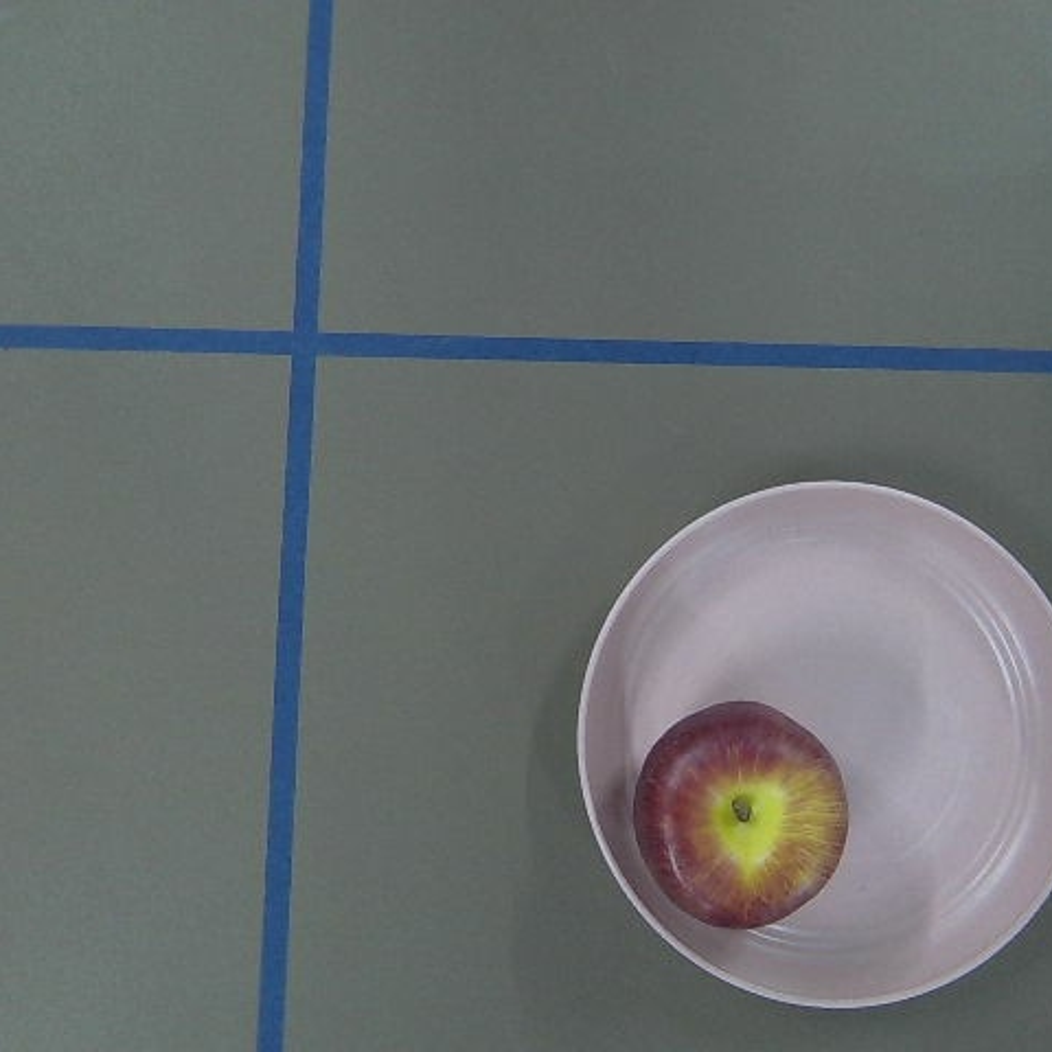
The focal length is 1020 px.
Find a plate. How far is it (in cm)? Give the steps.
Position in the image: (886, 658)
Endpoints: (835, 483), (835, 1007)
Size in pixels = 1007 − 483 = 524 px
Real size ≈ 20.0 cm
Distance from the camera = focal length × real size ÷ size in pixels = 1020 × 20.0 ÷ 524 = 38.9 cm
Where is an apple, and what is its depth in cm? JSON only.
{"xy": [739, 816], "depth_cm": 34.6}
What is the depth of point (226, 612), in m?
0.417
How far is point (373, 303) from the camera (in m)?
0.432
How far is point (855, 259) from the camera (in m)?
0.439
